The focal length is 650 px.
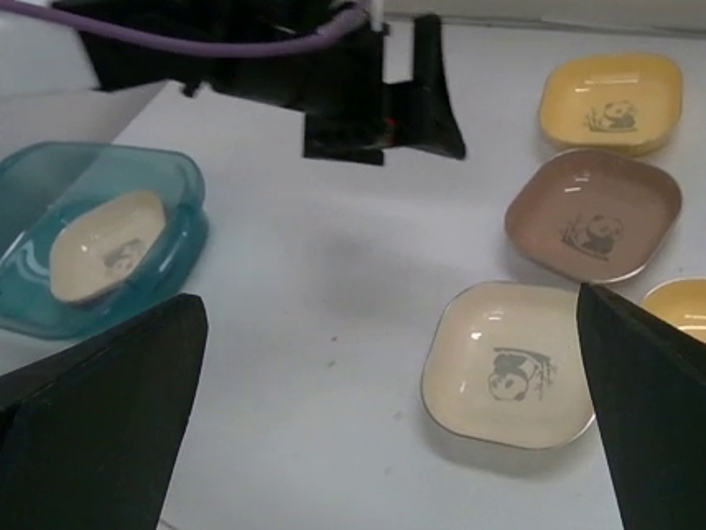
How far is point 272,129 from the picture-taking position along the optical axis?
87.3 cm

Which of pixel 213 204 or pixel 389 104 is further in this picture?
pixel 213 204

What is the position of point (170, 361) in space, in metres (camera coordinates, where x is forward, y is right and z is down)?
(0.132, -0.035, 0.019)

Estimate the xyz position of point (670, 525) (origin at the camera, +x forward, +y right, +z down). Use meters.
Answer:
(0.096, 0.048, 0.039)

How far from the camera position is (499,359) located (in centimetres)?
55.9

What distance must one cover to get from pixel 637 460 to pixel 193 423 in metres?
0.573

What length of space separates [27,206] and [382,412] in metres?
0.620

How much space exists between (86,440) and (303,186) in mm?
692

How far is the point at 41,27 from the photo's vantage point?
0.348 m

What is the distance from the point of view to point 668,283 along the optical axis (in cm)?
50.8

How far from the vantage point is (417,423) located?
21.79 inches

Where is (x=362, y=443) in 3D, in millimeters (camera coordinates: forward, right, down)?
(561, 9, 150)

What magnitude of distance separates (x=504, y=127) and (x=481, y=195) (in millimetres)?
103

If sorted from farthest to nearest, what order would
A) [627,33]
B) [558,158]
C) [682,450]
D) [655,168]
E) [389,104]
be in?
[627,33] > [558,158] > [655,168] > [389,104] > [682,450]

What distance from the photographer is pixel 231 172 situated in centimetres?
84.8

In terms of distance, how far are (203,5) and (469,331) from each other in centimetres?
34.6

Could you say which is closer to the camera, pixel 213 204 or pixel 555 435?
pixel 555 435

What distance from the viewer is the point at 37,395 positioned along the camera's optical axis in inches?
3.63

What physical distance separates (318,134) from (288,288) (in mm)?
223

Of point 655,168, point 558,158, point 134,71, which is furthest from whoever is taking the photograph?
point 558,158

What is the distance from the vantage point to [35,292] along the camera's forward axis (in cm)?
83.7

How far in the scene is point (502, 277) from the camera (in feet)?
1.995

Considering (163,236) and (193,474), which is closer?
(193,474)
